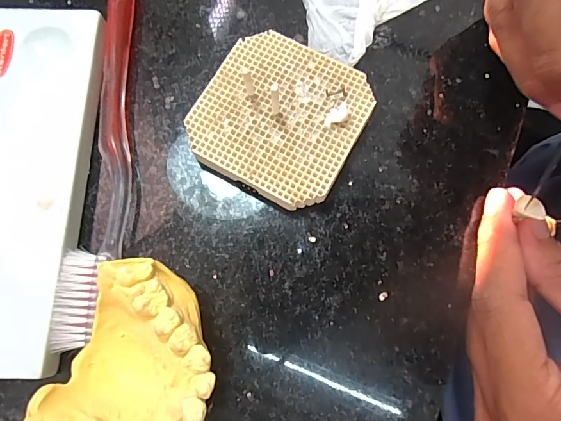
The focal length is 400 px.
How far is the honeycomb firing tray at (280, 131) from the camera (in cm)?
16.9
